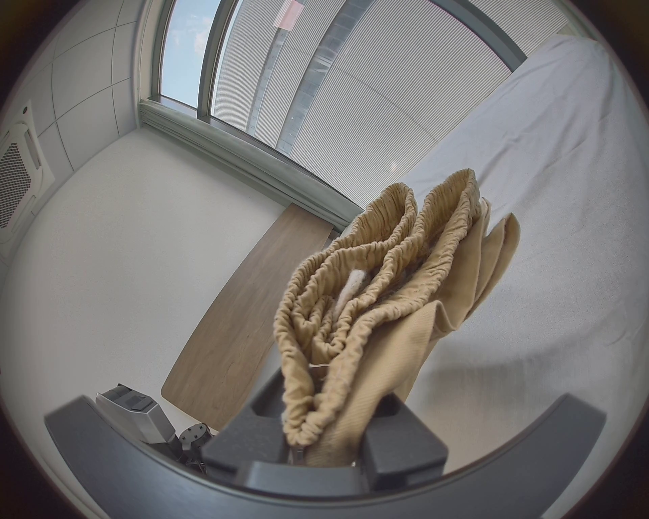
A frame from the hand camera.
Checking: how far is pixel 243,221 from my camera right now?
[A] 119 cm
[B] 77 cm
A
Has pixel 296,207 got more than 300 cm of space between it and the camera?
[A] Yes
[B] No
B
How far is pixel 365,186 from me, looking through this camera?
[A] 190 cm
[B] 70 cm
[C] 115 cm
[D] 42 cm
C
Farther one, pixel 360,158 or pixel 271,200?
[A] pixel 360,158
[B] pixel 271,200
B
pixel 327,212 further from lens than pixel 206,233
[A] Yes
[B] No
A
